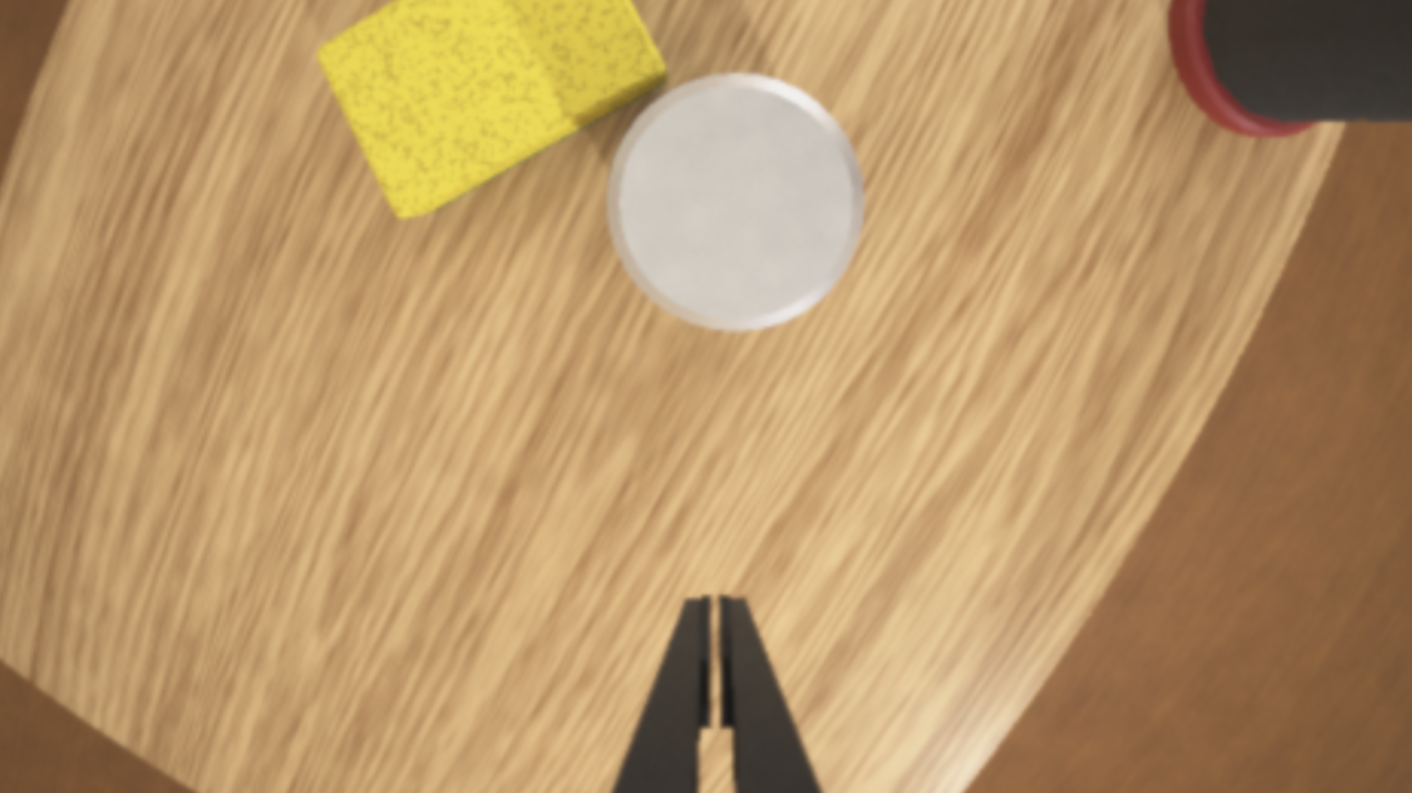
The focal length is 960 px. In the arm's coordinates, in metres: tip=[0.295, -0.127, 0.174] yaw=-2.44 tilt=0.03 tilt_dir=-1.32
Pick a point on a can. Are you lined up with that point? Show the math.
Can: pixel (736, 202)
Where the gripper would land: (705, 331)
Gap right in the image ~ 0.008 m
Gap up in the image ~ 0.056 m
Image right, in the arm's axes = (cos(yaw), sin(yaw)) = (cos(-2.44), sin(-2.44)) = (-0.764, -0.645)
Image up, in the arm's axes = (-sin(yaw), cos(yaw)) = (0.645, -0.764)
Move = gap right * image right + gap up * image up = 0.008 * (-0.764, -0.645) + 0.056 * (0.645, -0.764) = (0.030, -0.048) m
Target = tip + move = (0.295, -0.127) + (0.030, -0.048) = (0.325, -0.175) m
Distance to move = sqrt(0.030**2 + (-0.048)**2) = 0.057 m
Lined up (within 0.02 m)? 0.057 >= 0.02, so no
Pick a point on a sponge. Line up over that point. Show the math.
Sponge: pixel (492, 62)
Where the gripper would land: (705, 331)
Gap right in the image ~ -0.076 m
Gap up in the image ~ 0.106 m
Image right, in the arm's axes = (cos(yaw), sin(yaw)) = (cos(-2.44), sin(-2.44)) = (-0.764, -0.645)
Image up, in the arm's axes = (-sin(yaw), cos(yaw)) = (0.645, -0.764)
Move = gap right * image right + gap up * image up = -0.076 * (-0.764, -0.645) + 0.106 * (0.645, -0.764) = (0.126, -0.032) m
Target = tip + move = (0.295, -0.127) + (0.126, -0.032) = (0.421, -0.159) m
Distance to move = sqrt(0.126**2 + (-0.032)**2) = 0.130 m
Lined up to begin with (within 0.02 m)? 0.130 >= 0.02, so no
